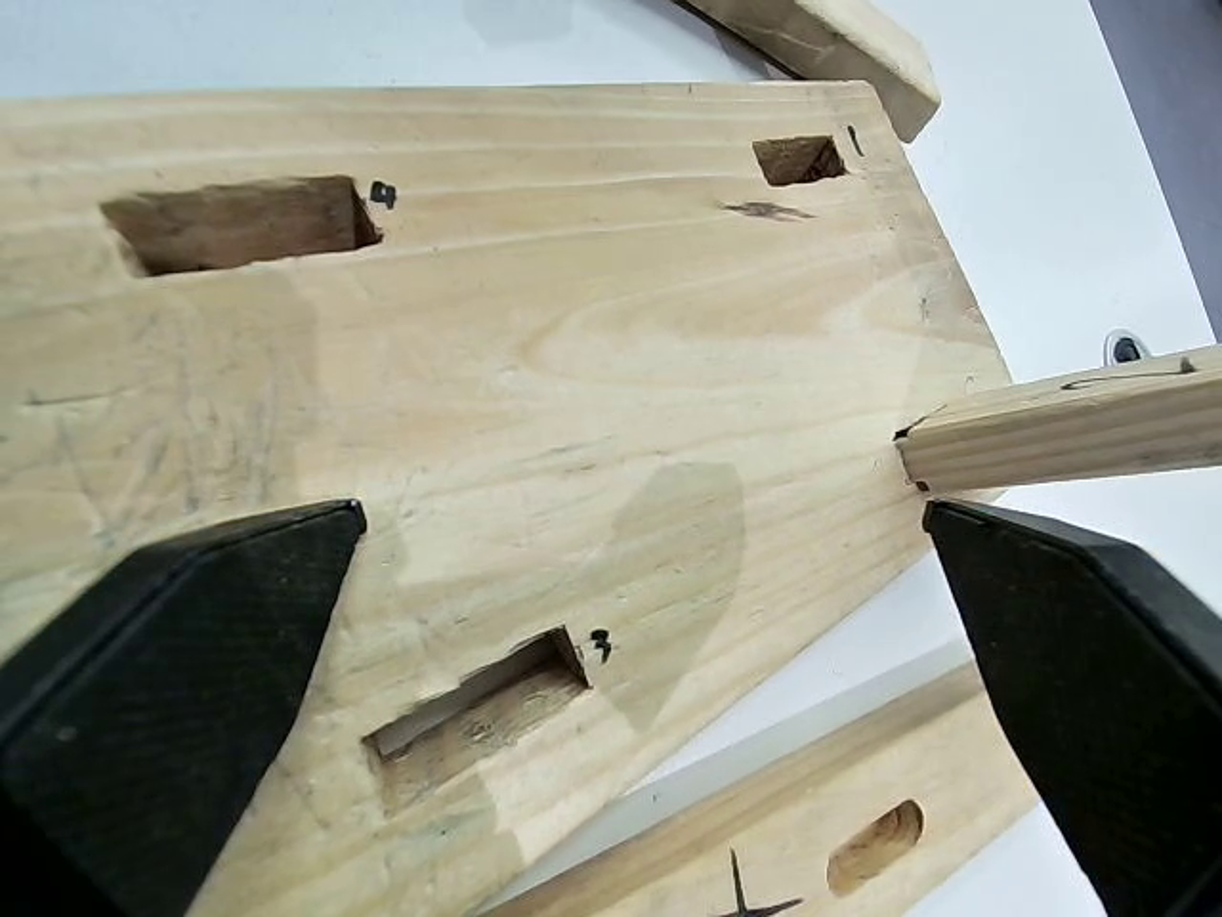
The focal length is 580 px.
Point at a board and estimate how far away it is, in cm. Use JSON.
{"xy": [608, 339], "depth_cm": 12.1}
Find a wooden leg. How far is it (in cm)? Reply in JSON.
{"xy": [1148, 415], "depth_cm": 11.1}
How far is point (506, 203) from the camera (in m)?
0.119
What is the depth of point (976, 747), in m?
0.137
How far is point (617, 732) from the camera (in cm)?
10.4
